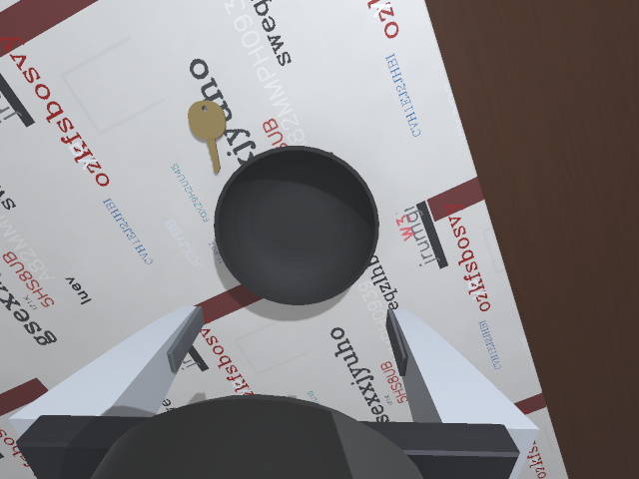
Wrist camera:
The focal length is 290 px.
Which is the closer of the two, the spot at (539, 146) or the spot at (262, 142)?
the spot at (262, 142)
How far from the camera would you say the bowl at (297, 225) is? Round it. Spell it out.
twenty-four centimetres
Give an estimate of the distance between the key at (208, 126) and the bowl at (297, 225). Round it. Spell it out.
ten centimetres
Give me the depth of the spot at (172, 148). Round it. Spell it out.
twenty-three centimetres
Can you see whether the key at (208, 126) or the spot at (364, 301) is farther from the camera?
the spot at (364, 301)
